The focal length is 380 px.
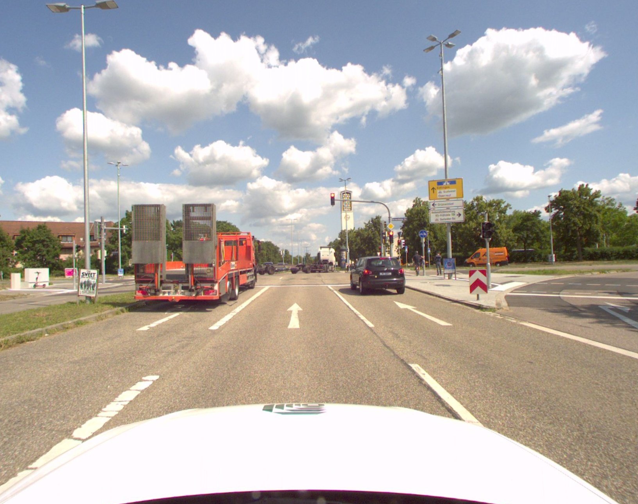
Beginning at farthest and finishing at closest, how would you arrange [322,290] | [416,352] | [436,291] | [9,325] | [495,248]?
[495,248] → [322,290] → [436,291] → [9,325] → [416,352]

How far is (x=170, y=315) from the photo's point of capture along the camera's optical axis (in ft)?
34.8

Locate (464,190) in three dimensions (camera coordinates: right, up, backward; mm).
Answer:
(8328, 3478, -22827)

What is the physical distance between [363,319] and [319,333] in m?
2.09

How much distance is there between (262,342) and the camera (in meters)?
6.89

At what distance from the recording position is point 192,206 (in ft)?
35.4

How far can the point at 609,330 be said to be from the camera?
26.1 feet

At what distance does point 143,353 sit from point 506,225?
57.0m

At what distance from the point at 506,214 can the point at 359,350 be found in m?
54.1

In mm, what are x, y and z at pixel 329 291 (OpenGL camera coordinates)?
(415, -1815, -17597)

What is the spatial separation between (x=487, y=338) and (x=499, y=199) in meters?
53.4

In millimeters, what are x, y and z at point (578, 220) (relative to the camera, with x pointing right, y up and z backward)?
(31319, 3717, -49181)

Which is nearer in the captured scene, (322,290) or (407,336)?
(407,336)

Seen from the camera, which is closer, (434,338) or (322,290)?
(434,338)

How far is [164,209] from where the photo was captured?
11.0 meters

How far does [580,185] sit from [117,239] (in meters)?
72.8

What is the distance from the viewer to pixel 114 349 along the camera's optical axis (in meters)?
6.40

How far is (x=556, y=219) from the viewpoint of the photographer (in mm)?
51759

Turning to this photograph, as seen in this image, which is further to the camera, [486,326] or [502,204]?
[502,204]

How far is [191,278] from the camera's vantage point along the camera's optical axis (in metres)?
10.9

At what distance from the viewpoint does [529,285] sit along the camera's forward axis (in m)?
19.2

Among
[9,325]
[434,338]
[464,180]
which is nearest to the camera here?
[434,338]

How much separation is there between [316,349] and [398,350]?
1.34m
